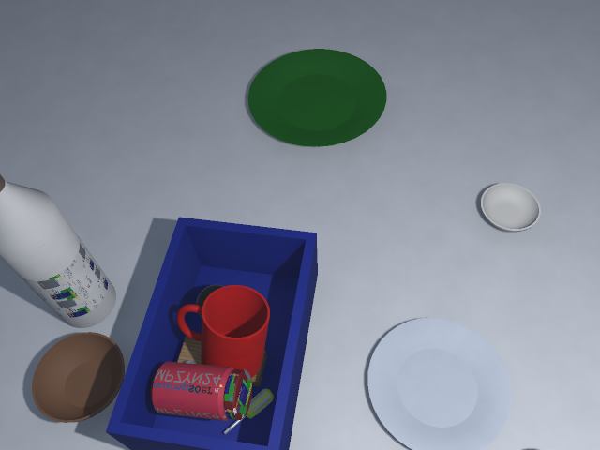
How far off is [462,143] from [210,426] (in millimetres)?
643

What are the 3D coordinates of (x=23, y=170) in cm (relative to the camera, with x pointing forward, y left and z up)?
(101.2, 50.6, 10.0)

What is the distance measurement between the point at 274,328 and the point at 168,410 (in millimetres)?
200

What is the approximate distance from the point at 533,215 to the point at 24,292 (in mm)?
823

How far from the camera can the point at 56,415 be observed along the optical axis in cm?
73.5

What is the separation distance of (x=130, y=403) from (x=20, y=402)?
22.4 cm

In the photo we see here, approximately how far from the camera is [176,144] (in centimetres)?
103.0

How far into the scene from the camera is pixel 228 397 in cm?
65.4

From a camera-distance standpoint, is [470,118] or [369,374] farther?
[470,118]

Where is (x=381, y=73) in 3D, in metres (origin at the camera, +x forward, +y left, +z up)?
(1.113, -0.163, 0.305)

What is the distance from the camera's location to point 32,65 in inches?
46.14

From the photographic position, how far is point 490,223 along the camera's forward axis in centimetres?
88.6

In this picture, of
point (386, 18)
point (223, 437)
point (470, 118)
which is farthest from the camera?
point (386, 18)

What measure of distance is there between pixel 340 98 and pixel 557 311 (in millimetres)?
543

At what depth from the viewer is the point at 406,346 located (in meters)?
0.788

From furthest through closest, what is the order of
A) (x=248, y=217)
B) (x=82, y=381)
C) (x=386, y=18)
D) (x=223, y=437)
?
(x=386, y=18) → (x=248, y=217) → (x=82, y=381) → (x=223, y=437)

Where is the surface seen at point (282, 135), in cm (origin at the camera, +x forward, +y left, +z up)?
(100.8, 3.2, 16.3)

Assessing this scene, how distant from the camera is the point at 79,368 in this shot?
0.795m

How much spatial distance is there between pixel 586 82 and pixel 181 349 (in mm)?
905

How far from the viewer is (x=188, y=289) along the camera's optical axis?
0.835 m

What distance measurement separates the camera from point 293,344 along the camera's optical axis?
68.0 cm

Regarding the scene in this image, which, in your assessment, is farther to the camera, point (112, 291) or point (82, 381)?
point (112, 291)

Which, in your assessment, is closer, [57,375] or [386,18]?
[57,375]
